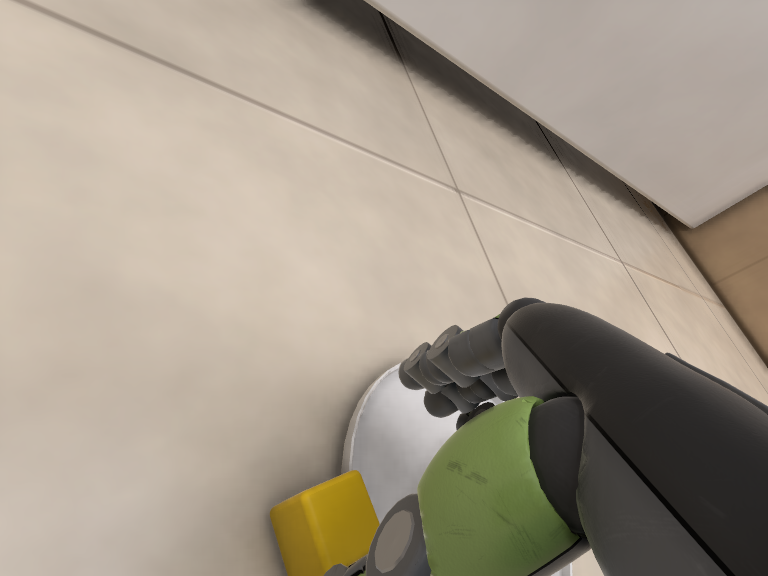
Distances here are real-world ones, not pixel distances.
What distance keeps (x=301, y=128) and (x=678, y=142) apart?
780 millimetres

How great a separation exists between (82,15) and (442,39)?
0.395 metres

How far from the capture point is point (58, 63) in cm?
24.2

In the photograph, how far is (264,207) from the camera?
0.281 metres

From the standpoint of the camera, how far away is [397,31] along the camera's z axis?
0.649 metres

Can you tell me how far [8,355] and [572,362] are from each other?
0.183 metres

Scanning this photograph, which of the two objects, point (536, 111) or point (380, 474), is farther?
point (536, 111)

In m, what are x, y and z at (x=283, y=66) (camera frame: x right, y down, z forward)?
(-0.086, -0.190, 0.390)

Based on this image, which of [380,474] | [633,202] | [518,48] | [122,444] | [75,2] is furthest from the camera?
[633,202]

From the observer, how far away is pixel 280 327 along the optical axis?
0.785 feet

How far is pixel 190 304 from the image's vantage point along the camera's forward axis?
0.702 ft

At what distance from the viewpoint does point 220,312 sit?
8.72 inches

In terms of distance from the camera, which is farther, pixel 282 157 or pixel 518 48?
pixel 518 48

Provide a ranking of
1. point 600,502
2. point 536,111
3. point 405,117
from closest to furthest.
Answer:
point 600,502 → point 405,117 → point 536,111

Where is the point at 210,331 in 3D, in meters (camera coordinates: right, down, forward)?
(-0.081, 0.020, 0.213)

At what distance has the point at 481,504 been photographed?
8.3 cm

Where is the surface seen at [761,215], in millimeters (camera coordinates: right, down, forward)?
(869, -167, 1047)

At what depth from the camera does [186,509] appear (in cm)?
16.8

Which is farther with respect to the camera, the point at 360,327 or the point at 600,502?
the point at 360,327

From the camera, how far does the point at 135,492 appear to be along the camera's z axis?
0.161m

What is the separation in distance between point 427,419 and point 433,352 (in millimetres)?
108

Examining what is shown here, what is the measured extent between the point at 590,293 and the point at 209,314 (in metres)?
0.483

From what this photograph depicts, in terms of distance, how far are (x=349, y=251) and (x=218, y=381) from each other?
0.136 metres
